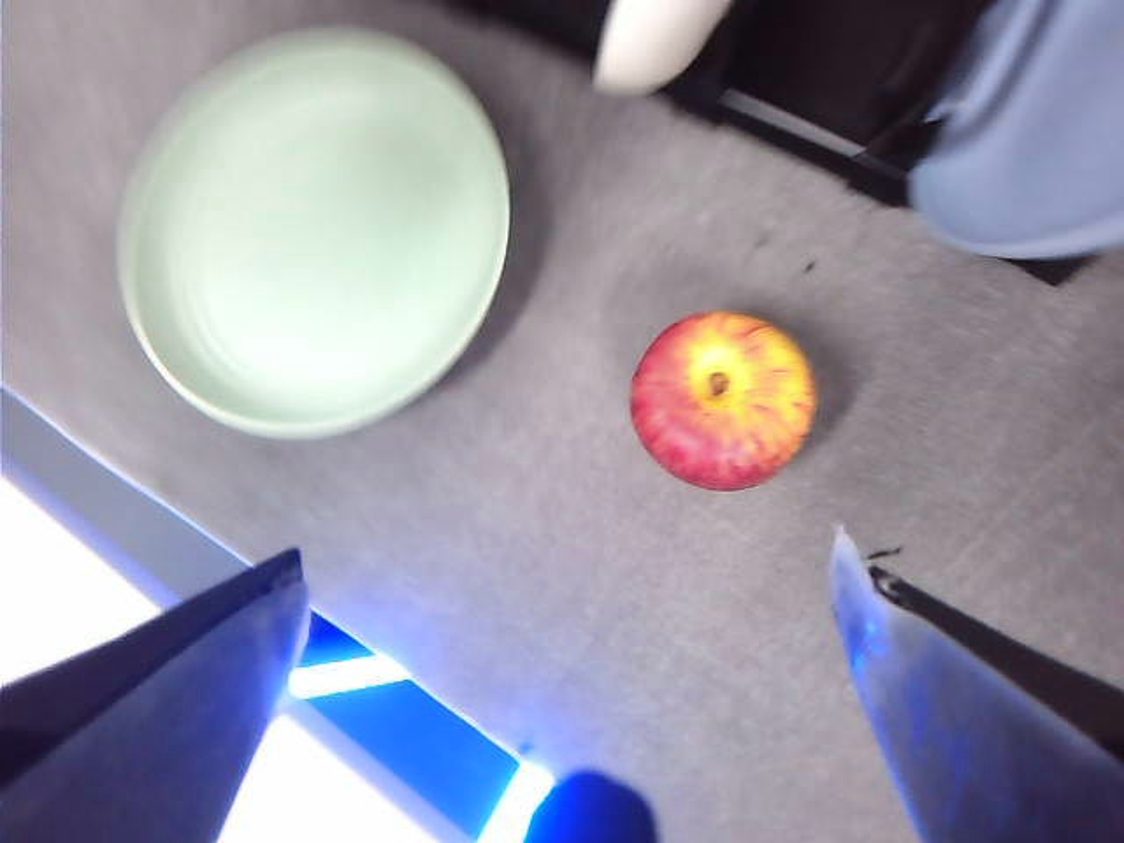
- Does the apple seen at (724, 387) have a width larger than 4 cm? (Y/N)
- Y
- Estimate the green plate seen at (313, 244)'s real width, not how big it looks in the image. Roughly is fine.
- 20 cm
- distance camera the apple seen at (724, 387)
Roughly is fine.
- 30 cm
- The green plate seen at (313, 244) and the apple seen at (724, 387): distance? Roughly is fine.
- 22 cm
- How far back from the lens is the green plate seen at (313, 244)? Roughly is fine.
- 39 cm
